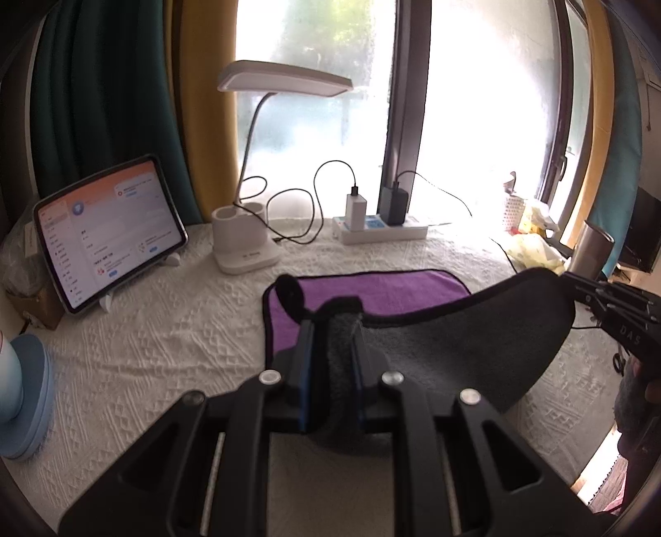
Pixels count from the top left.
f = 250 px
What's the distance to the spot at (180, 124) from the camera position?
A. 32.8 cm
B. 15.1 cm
A.
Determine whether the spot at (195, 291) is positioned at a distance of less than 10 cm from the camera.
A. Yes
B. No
B.
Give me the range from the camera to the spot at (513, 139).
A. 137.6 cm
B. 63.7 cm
B.
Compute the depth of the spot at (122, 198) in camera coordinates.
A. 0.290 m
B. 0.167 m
A.
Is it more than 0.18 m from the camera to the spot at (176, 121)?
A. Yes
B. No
A.
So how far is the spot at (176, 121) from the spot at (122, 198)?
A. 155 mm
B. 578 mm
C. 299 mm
A.
